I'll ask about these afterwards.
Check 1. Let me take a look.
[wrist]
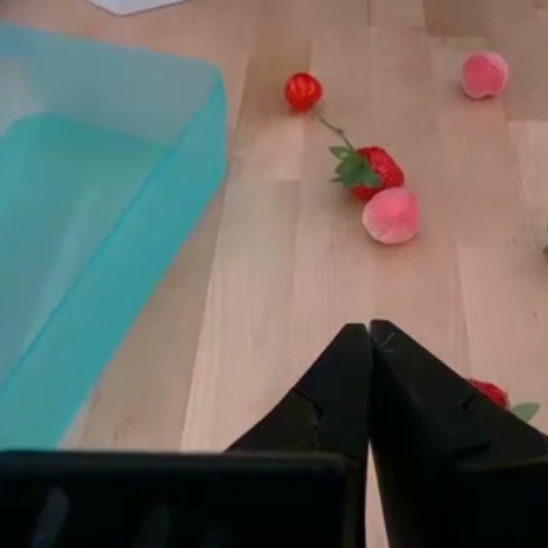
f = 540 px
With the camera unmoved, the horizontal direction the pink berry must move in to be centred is left.
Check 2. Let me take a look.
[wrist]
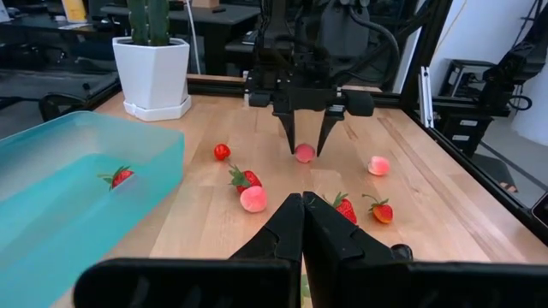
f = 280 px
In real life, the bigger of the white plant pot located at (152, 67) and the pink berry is the white plant pot.
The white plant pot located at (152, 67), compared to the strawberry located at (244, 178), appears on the left side in the image.
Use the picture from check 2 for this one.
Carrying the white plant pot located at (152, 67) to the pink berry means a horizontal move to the right in the frame.
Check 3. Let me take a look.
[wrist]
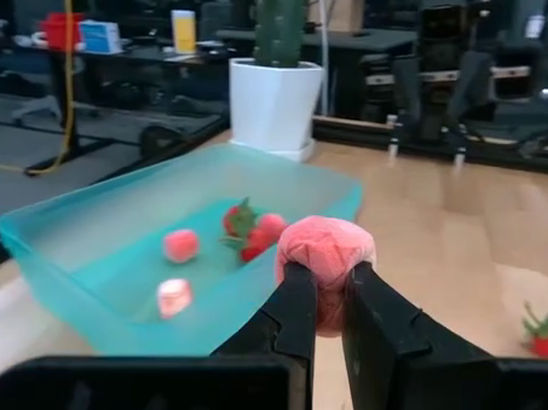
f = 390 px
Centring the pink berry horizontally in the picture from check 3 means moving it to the right.
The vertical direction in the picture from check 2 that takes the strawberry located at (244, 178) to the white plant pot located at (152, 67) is up.
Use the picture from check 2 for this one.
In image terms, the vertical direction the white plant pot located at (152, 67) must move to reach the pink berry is down.
